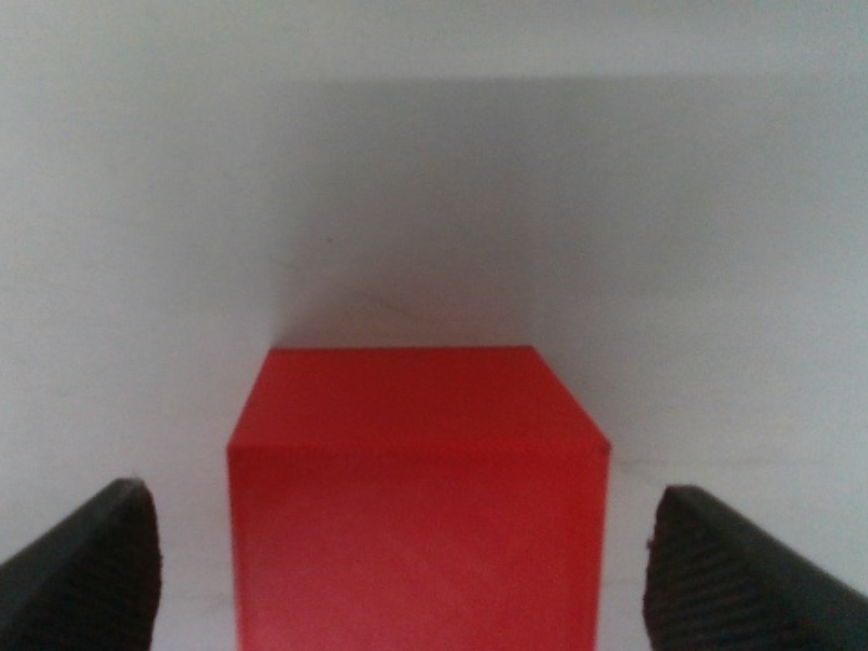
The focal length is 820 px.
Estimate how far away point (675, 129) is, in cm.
14.0
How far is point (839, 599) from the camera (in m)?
0.085
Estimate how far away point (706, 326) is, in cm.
14.7
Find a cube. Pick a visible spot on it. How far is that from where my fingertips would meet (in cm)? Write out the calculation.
Where the fingertips would meet: at (396, 550), depth ~ 11.9 cm
Cube: at (413, 492), depth ~ 10.2 cm
Ahead = object depth - fingertip depth = 10.2 - 11.9 = -1.7 cm
Right of the fingertips ~ 0.1 cm
Down from the fingertips ~ -1.2 cm
Distance = sqrt(ahead**2 + right**2 + down**2) = sqrt((-1.7)**2 + 0.1**2 + (-1.2)**2) = 2.1 cm
